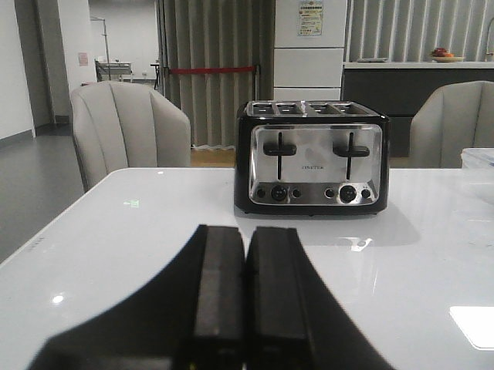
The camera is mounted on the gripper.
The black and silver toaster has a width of 247 millimetres.
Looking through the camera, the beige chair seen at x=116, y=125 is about 1555 millimetres away.
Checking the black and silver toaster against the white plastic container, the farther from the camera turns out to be the white plastic container.
